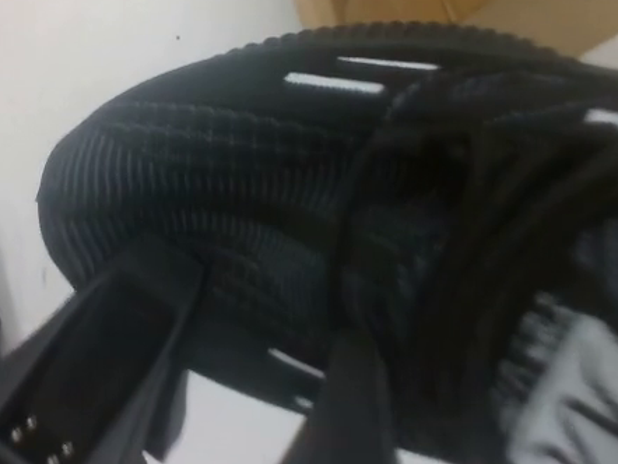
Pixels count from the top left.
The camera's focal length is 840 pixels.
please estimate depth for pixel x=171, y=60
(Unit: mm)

Maybe 652 mm.

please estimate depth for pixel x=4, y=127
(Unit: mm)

Maybe 827 mm.

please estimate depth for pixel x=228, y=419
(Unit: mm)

Maybe 629 mm.

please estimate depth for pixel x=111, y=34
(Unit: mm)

Maybe 702 mm.

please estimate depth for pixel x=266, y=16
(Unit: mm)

Maybe 582 mm.

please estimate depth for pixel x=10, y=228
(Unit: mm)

Maybe 830 mm.

